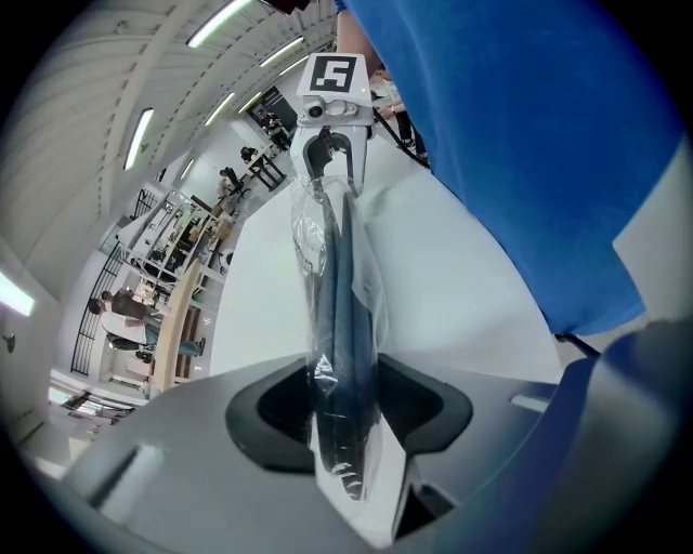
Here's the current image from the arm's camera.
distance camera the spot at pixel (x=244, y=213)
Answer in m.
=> 3.682 m
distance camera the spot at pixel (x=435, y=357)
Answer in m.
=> 0.142 m
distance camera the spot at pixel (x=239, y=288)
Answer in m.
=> 0.403 m
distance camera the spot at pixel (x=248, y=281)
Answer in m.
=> 0.392 m
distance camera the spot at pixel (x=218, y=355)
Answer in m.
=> 0.328 m
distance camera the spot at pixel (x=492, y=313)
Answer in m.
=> 0.131 m
